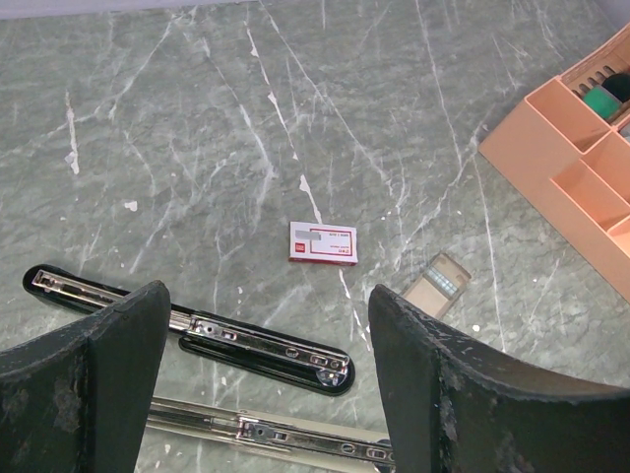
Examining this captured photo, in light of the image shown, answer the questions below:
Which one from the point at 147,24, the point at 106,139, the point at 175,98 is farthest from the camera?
the point at 147,24

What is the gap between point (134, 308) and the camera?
11.1cm

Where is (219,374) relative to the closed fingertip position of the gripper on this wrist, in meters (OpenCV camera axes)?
(-0.067, 0.101, 0.213)

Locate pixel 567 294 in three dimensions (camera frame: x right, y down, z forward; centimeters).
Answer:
(27.5, 6.3, 48.0)

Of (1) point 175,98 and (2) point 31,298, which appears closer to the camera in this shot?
(2) point 31,298

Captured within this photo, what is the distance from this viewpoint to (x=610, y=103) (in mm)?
590

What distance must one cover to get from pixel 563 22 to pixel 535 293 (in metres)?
0.48

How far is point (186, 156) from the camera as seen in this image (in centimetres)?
44.1

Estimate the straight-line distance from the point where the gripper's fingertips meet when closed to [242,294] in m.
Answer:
0.25

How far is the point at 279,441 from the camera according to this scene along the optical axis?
334 mm

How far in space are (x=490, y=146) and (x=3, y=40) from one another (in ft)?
1.88

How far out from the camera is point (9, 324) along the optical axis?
33.7cm

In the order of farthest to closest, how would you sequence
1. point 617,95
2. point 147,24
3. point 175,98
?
point 617,95 > point 147,24 > point 175,98

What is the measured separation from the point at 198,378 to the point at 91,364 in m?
0.29

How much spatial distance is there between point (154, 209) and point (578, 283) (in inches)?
18.26

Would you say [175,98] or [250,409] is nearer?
[250,409]

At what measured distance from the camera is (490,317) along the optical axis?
1.462 feet

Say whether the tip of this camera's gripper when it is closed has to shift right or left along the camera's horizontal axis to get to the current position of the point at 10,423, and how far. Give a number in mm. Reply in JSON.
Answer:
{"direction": "left", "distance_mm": 29}

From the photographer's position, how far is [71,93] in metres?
0.44

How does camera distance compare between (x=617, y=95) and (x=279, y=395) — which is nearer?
(x=279, y=395)

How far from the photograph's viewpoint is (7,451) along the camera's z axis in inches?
2.37

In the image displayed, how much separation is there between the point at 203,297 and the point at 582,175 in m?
0.42

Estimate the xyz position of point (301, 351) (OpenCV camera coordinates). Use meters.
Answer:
(-0.012, 0.097, 0.360)

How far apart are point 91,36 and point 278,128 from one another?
0.803 ft

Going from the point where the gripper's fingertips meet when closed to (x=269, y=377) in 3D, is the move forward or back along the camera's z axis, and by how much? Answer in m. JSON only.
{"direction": "forward", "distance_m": 0.221}

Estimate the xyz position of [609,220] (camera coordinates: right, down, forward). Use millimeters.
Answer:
(322, -18, 485)

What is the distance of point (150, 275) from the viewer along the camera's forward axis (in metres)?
0.38
